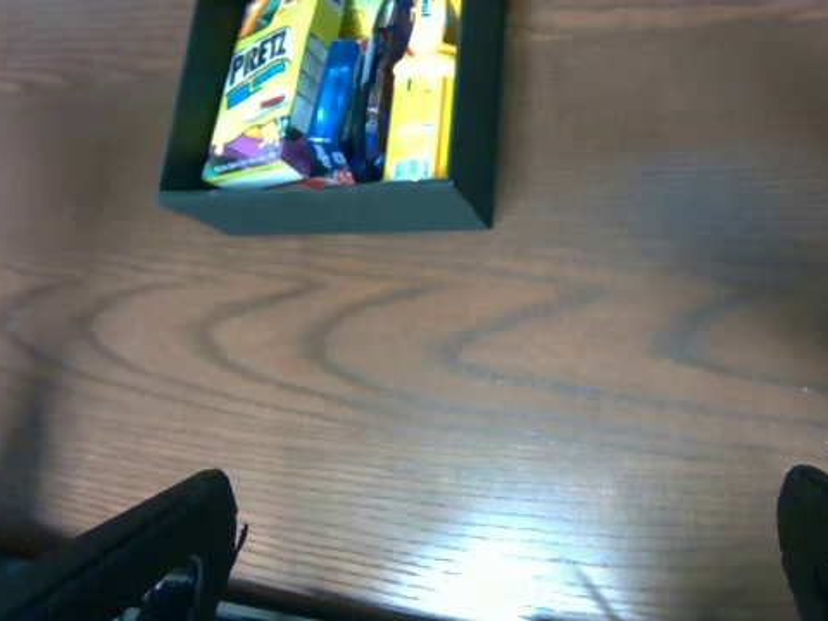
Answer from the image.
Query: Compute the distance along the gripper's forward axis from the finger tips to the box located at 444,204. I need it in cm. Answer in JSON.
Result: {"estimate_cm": 26.1}
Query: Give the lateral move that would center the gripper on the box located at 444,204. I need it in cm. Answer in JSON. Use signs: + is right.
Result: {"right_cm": -3.5}
